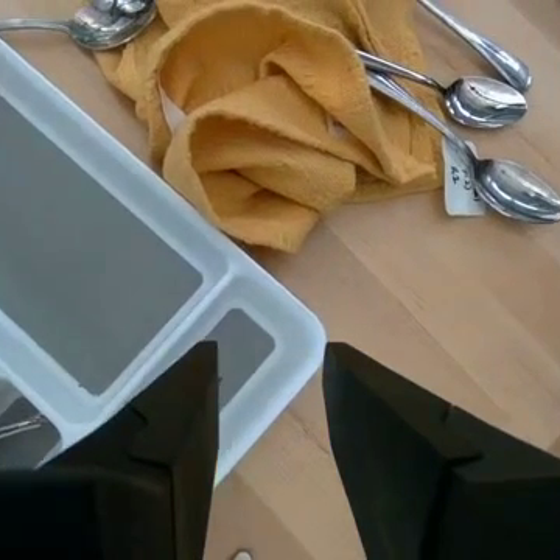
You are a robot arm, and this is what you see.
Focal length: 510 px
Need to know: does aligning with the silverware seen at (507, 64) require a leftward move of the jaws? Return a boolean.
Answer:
False
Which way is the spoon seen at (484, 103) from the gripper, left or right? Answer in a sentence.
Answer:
To reach the spoon seen at (484, 103), the hand has to go right.
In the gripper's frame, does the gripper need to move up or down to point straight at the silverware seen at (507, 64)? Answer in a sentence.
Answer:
In the gripper frame, the vertical direction toward the silverware seen at (507, 64) is up.
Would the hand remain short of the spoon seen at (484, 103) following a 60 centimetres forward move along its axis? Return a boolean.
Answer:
False
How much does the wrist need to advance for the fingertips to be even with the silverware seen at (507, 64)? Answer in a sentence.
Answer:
The forward offset of the silverware seen at (507, 64) from the gripper's fingertips along the gripper's pointing direction is 10.6 inches.
